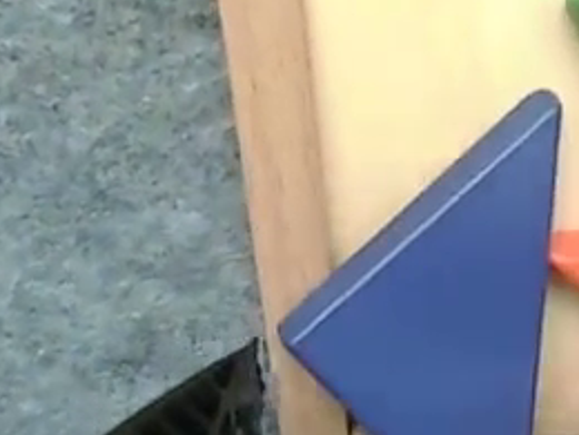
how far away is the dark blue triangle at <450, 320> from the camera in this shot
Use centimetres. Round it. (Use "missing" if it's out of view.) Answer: Looks like 13 cm.
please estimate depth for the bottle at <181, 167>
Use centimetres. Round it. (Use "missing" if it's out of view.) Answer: missing
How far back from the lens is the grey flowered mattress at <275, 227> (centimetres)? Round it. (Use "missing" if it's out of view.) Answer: missing
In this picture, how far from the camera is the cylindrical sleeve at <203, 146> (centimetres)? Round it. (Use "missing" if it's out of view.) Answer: missing
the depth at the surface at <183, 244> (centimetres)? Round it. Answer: Close to 14 cm.
